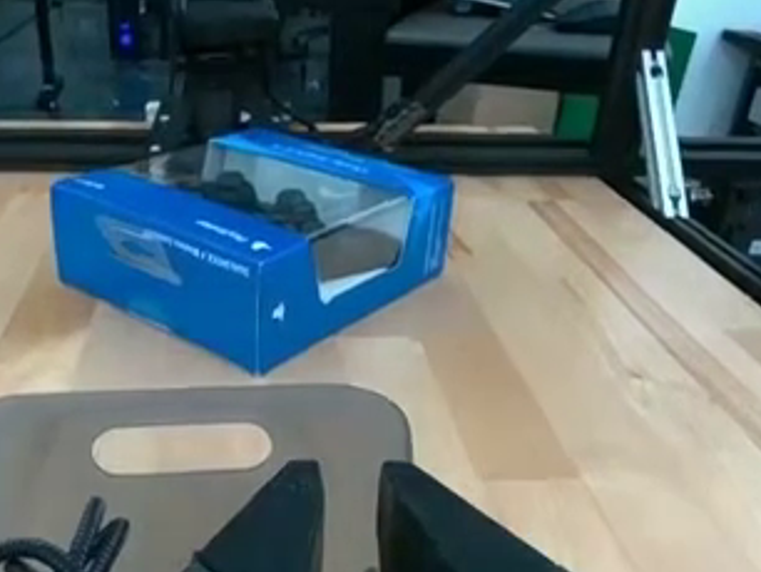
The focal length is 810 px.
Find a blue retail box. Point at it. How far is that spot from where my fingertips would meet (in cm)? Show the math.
Where the fingertips would meet: at (350, 497), depth ≈ 11.0 cm
Blue retail box: at (259, 235), depth ≈ 42.8 cm
Forward = object depth - fingertip depth = 42.8 - 11.0 = 31.8 cm
Right of the fingertips ≈ -1.9 cm
Down from the fingertips ≈ -8.3 cm
Distance = √(forward² + right² + down²) = √(31.8² + (-1.9)² + (-8.3)²) = 32.9 cm
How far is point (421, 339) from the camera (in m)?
0.466
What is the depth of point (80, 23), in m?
3.542
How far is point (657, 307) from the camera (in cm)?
51.5
